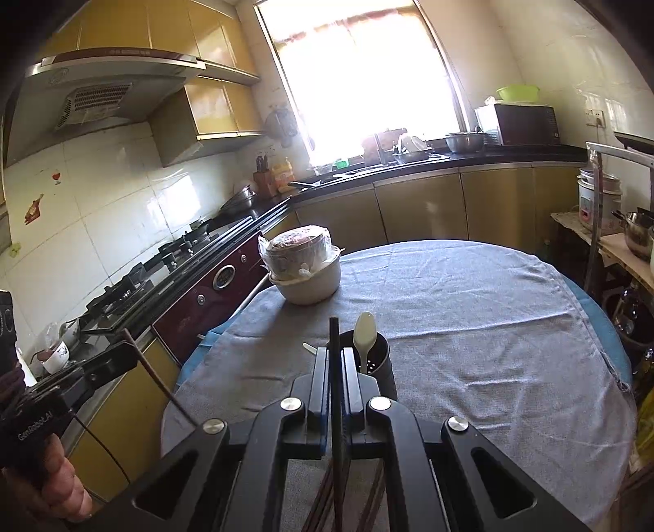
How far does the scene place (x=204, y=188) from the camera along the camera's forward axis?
136.0 cm

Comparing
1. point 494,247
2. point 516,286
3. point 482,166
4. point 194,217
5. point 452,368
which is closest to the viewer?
point 452,368

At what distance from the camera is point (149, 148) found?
37.21 inches

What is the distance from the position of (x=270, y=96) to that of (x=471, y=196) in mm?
1512

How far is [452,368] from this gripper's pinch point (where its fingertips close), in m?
0.27

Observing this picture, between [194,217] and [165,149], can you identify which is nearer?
[165,149]

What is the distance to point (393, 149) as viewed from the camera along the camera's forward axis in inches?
50.65

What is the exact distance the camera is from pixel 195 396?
16.60 inches

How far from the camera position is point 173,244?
2.925 feet

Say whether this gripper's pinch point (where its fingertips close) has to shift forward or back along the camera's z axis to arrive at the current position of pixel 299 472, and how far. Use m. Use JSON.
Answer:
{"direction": "forward", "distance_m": 0.125}

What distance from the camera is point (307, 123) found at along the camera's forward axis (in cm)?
155.2

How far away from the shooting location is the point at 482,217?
105.5 centimetres

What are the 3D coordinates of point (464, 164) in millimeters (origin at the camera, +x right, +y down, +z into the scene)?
(623, -580, 949)

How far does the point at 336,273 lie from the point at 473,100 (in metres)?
1.62

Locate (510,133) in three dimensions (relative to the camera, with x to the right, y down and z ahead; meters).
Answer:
(0.966, -0.837, 0.902)

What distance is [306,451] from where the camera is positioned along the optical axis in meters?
0.07

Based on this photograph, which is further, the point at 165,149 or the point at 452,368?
the point at 165,149

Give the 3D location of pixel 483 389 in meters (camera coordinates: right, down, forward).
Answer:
(0.202, 0.134, 0.270)

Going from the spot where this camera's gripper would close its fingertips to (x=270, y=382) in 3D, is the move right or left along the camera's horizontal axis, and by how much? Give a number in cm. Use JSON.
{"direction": "left", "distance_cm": 10.8}

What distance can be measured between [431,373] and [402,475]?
316 millimetres

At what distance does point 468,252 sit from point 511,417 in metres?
0.46

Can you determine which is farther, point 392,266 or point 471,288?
point 392,266

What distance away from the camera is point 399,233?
1212mm

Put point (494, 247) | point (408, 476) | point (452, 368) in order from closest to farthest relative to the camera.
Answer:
point (408, 476)
point (452, 368)
point (494, 247)

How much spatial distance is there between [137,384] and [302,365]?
38.7cm

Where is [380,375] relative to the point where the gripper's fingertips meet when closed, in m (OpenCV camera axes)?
(0.050, 0.055, 0.123)

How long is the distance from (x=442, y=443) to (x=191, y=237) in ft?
3.51
